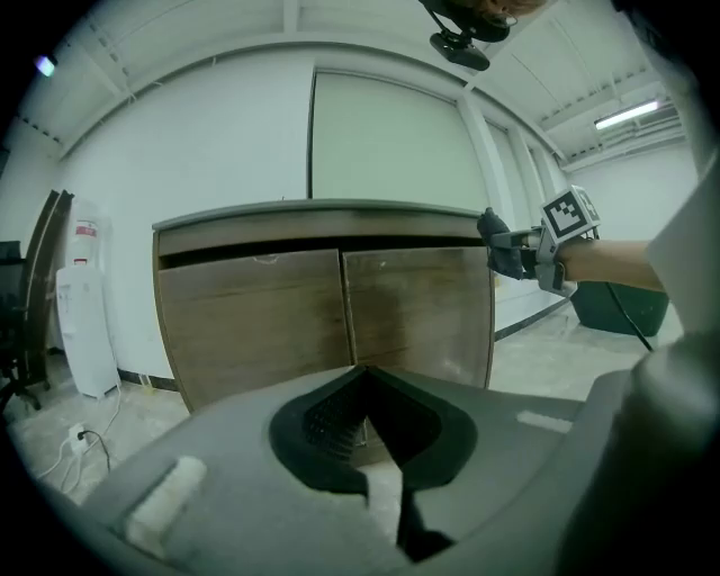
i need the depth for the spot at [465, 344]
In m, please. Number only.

0.363

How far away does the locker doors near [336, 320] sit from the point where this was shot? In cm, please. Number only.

29.5

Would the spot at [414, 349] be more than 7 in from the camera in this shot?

Yep

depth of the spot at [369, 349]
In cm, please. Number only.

30.8

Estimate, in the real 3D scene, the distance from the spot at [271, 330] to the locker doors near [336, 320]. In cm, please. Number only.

11.5

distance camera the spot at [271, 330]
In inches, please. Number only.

10.5

